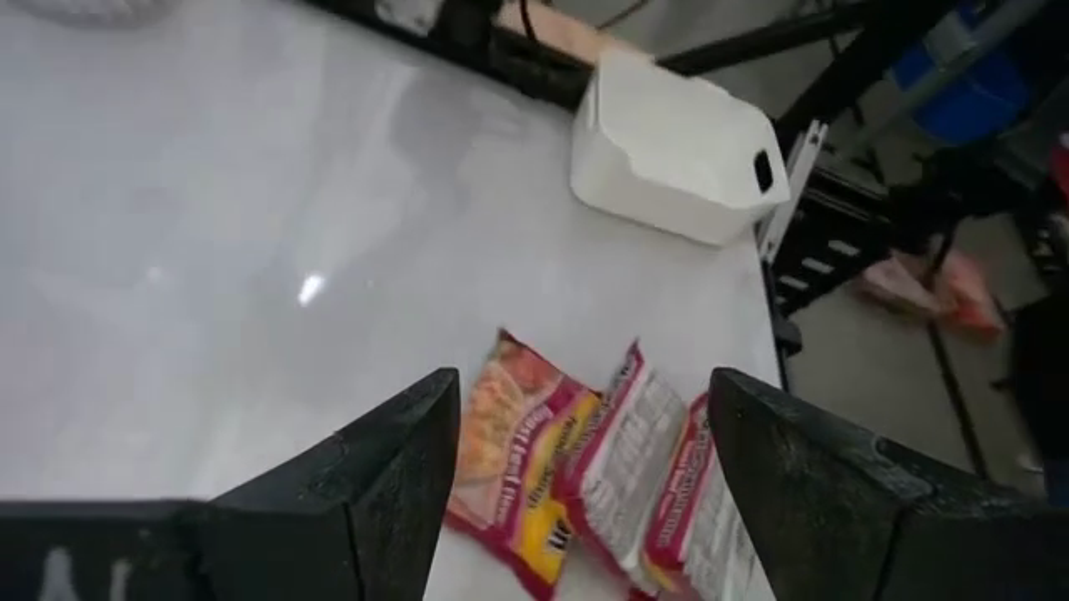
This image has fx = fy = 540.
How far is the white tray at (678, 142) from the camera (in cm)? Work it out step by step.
True size ≈ 15.7 cm
Edge pixels: (657, 228), (707, 82)
Size in pixels = √((707 − 657)² + (228 − 82)²) = 154 px
Depth = focal length × true size / size in pixels = 540 × 15.7 / 154 = 55.1 cm
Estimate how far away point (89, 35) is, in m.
0.40
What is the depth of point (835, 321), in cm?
178.8
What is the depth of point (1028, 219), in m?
2.56
